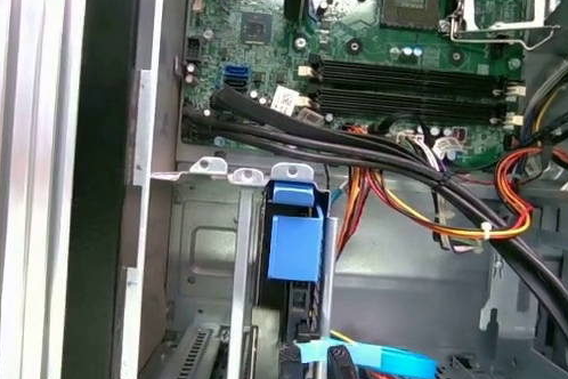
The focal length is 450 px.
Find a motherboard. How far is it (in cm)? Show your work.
Position in the image: (323, 6)
Endpoints: (189, 13), (511, 37)
Apparent span = √((511 - 189)² + (37 - 13)²) = 323 px
True span ≈ 23.1 cm
Distance from the camera = focal length × true span / apparent span = 450 × 23.1 / 323 = 32.2 cm
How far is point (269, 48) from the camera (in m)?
0.324
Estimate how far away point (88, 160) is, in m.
0.166
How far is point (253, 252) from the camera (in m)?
0.193
